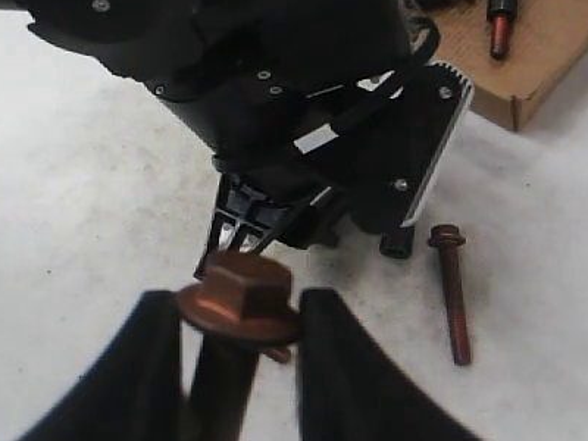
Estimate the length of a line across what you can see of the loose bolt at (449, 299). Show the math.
True span ≈ 7.3 cm
Endpoints: (445, 224), (453, 360)
Apparent span = sqrt((453 - 445)^2 + (360 - 224)^2) = 136 px
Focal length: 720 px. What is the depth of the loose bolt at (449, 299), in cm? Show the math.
Distance = focal length * true span / apparent span = 720 * 7.3 / 136 = 38.6 cm
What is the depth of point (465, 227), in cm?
41.7
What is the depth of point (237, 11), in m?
0.258
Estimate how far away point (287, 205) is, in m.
0.360
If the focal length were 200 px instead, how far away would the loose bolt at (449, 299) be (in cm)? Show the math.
Distance = focal length * true span / apparent span = 200 * 7.3 / 136 = 10.7 cm
